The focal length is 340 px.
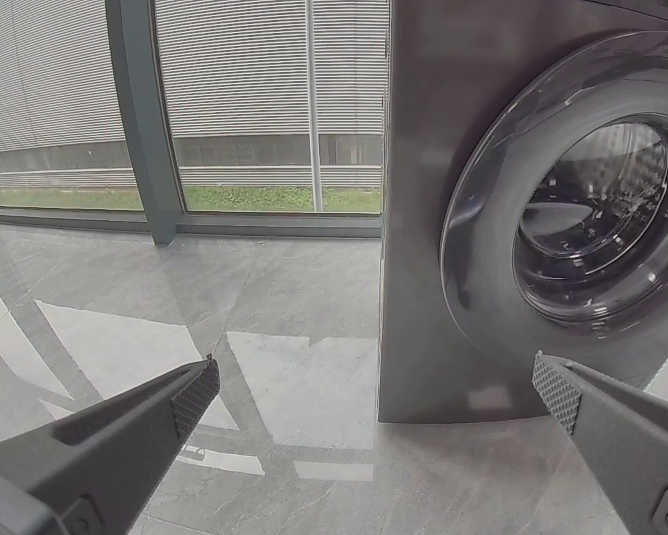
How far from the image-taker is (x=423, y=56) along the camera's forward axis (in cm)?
25.1

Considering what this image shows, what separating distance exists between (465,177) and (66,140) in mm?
1580

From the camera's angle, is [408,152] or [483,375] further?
[483,375]

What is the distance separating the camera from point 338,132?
104.9 cm

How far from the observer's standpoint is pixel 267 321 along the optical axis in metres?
0.900

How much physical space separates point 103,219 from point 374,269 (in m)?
1.157

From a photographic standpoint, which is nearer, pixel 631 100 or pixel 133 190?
pixel 631 100

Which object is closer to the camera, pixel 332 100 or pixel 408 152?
pixel 408 152

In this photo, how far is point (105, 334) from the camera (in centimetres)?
85.4

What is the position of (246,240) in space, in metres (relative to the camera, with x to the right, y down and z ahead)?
(-0.318, -0.092, 1.221)

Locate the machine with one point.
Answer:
(590, 150)

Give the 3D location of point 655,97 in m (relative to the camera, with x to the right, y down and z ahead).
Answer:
(0.343, -0.164, 0.230)

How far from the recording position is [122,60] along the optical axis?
31.73 inches

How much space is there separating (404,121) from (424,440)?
587 mm

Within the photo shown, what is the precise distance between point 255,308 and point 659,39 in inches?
38.55

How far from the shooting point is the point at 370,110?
991 millimetres

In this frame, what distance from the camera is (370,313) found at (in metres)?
0.903

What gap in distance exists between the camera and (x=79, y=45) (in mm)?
897
